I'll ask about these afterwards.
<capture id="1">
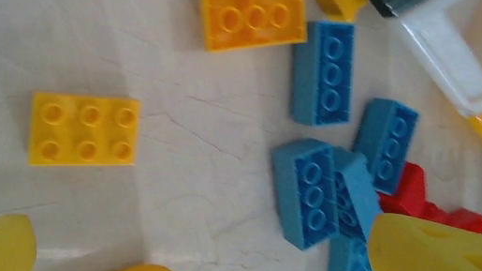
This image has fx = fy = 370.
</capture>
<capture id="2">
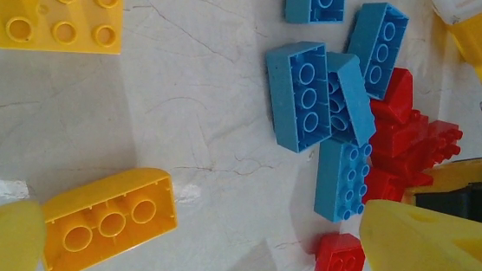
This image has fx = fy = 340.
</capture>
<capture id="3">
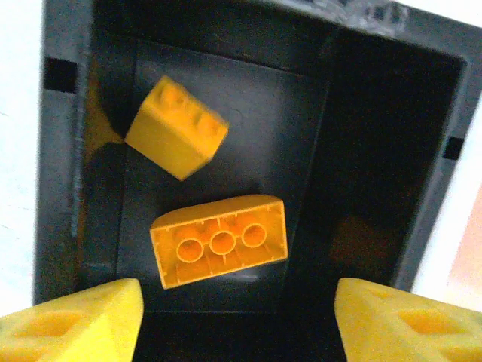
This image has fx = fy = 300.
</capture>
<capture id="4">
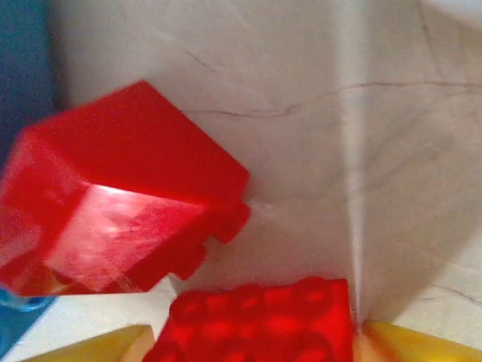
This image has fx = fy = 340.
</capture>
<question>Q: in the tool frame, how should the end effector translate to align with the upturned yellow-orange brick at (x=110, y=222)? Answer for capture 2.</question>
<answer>Roughly 4.3cm left and 5.6cm down.</answer>
